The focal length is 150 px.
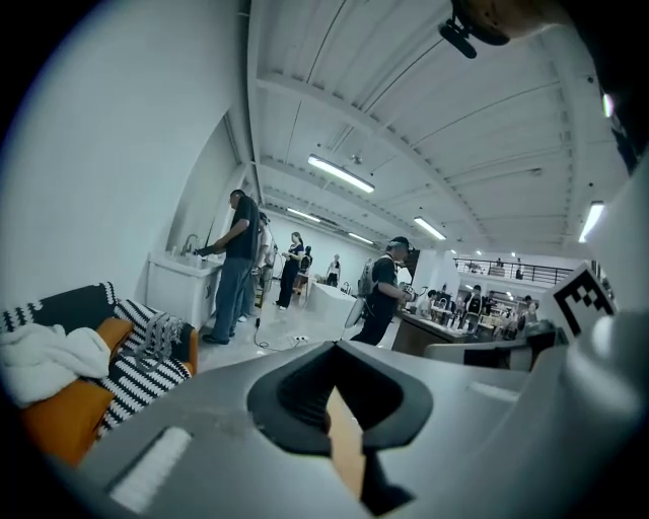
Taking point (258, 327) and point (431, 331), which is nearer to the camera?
point (431, 331)

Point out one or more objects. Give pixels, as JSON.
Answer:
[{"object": "book", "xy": [347, 450]}]

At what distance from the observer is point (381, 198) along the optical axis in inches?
119.21

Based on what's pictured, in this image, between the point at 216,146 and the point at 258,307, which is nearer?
the point at 216,146

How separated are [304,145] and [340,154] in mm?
590

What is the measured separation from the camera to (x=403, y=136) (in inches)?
56.04

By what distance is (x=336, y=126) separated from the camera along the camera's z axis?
1574 millimetres

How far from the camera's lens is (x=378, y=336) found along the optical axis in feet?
4.489

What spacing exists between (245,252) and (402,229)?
12.355 feet

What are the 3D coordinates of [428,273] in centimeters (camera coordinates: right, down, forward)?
(275.0, 30.2, 390.5)

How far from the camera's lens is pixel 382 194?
285.9 centimetres

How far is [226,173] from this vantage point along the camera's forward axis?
2058 millimetres

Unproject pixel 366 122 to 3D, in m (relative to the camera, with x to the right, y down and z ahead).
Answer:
(0.377, -1.503, 1.271)

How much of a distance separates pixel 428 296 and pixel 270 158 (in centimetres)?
464.8

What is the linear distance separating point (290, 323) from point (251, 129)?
301.8 centimetres

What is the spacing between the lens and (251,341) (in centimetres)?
152.6

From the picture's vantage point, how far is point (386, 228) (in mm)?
4240

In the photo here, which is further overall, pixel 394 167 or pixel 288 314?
pixel 288 314
